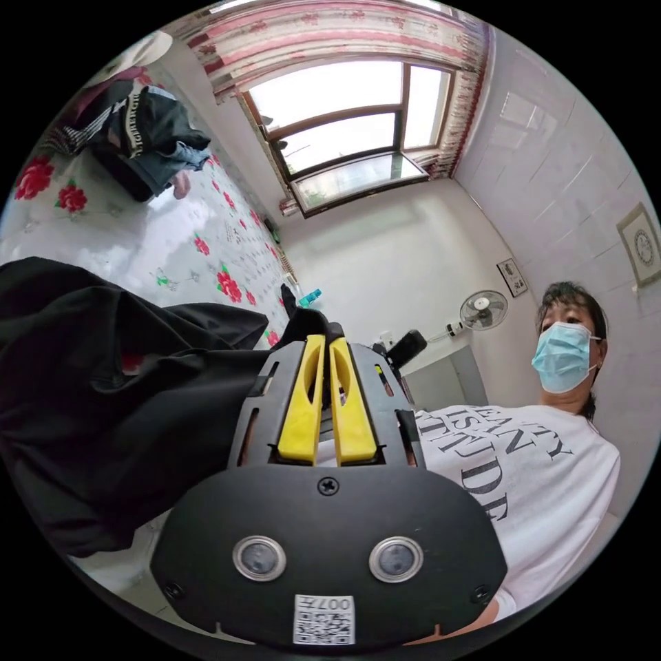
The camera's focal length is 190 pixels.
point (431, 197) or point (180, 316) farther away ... Point (431, 197).
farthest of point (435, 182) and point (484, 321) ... Point (435, 182).
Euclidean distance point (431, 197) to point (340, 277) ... 1.9 m.
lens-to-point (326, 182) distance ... 2.0 m.
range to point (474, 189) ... 2.0 m.
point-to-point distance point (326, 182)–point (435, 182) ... 1.7 m.
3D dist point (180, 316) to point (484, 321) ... 2.3 m.
